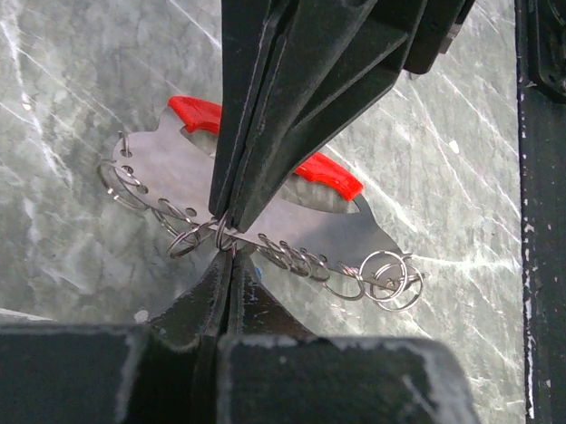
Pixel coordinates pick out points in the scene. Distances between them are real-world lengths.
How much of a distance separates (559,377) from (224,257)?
0.282m

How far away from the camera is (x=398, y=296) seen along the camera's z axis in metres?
0.234

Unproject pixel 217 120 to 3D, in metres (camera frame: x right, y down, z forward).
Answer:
(-0.034, -0.047, 0.198)

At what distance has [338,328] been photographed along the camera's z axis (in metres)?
0.212

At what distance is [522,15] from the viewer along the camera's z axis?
0.385 metres

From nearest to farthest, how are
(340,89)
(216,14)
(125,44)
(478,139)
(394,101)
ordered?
1. (340,89)
2. (125,44)
3. (216,14)
4. (394,101)
5. (478,139)

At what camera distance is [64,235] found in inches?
6.21

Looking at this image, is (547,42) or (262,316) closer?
(262,316)

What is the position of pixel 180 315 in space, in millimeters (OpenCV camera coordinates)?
(-22, 22, 83)

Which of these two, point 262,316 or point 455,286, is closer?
point 262,316

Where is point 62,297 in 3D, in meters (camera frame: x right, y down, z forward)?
(-0.090, 0.035, 0.152)

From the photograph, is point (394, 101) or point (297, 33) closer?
point (297, 33)

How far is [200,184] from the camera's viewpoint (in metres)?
0.178

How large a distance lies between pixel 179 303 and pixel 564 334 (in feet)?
1.047

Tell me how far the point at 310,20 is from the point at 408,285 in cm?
18.2

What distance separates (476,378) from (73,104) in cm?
27.6

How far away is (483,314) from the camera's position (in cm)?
26.7

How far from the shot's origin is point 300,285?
206mm

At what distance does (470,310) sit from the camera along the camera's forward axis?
26.3 centimetres

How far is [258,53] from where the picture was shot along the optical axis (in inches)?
3.85

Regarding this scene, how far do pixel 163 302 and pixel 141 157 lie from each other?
0.066 meters

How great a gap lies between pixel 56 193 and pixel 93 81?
2.26 inches

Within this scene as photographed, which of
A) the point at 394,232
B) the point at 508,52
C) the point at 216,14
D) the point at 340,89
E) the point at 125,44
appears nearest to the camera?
the point at 340,89
